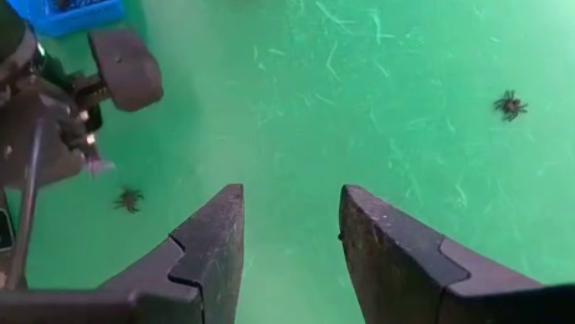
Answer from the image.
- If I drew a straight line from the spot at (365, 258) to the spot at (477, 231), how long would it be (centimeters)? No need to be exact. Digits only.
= 38
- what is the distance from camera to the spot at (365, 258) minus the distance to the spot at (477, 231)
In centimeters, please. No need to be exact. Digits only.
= -33
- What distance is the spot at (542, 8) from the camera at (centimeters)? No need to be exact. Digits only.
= 45
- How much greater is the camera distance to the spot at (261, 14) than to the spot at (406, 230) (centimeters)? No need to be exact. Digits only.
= 36
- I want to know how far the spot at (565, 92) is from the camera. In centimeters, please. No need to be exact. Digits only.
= 44
